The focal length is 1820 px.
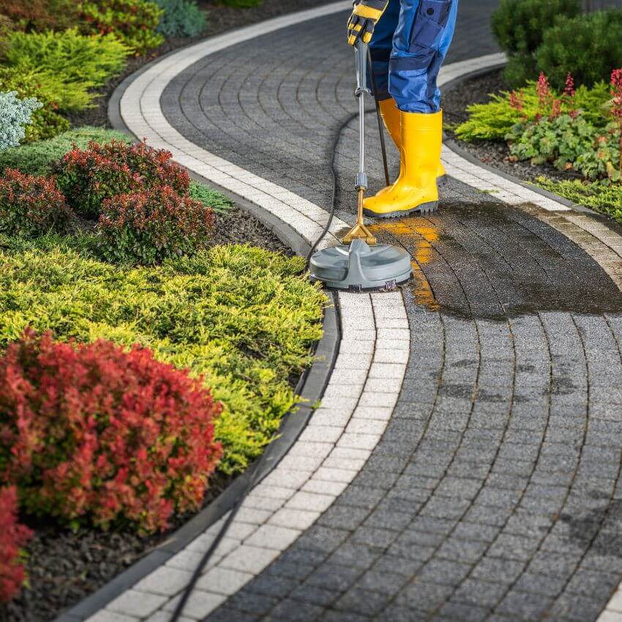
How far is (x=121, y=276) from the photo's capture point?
11319 millimetres

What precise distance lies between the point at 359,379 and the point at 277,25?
1855cm

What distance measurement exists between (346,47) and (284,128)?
22.2 feet

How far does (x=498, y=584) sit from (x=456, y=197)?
8314mm

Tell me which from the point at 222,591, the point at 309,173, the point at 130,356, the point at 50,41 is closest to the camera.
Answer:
the point at 222,591

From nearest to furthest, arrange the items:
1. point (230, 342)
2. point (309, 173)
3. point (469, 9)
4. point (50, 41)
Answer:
point (230, 342)
point (309, 173)
point (50, 41)
point (469, 9)

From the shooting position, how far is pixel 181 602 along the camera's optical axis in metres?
6.29

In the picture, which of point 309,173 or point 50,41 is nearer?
point 309,173

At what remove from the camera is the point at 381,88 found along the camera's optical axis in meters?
13.7

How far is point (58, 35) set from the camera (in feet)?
69.7

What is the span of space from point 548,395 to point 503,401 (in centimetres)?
25

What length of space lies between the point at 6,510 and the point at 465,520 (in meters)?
1.84

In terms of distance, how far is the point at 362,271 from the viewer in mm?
11130

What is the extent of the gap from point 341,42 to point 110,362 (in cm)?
1811

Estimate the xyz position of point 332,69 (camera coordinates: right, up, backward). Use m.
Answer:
(0.27, 2.96, -22.35)

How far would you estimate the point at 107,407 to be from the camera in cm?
717

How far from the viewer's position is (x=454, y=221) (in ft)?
44.2

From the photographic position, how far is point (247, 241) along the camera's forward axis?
41.9 feet

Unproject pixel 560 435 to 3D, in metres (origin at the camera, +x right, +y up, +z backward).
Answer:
(1.12, -0.56, -8.17)

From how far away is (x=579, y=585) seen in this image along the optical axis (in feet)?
21.1

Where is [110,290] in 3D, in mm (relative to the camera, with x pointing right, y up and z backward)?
(-1217, 126, -11029)

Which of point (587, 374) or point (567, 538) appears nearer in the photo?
point (567, 538)

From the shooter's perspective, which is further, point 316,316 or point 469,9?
point 469,9
